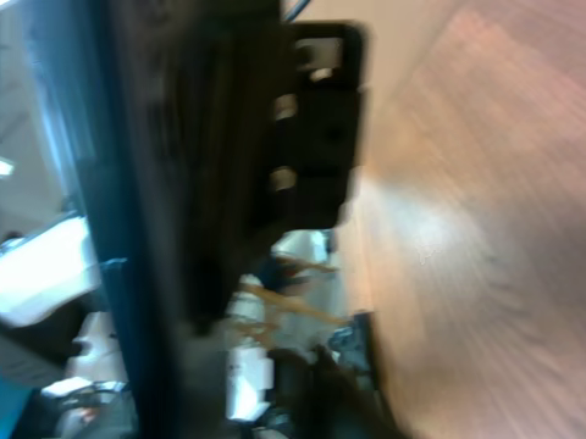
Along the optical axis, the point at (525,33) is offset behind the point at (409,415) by 7.8 centimetres.
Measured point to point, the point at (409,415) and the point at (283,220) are 41.8 centimetres apart.
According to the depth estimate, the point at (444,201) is 55.2 centimetres from the camera.
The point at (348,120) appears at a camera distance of 12.7 centimetres.
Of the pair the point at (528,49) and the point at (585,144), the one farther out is the point at (528,49).
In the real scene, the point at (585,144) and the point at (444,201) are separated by 17.3 centimetres, point to point.
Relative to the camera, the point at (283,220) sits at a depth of 13.4 centimetres.
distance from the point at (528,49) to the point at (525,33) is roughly 3.2 centimetres
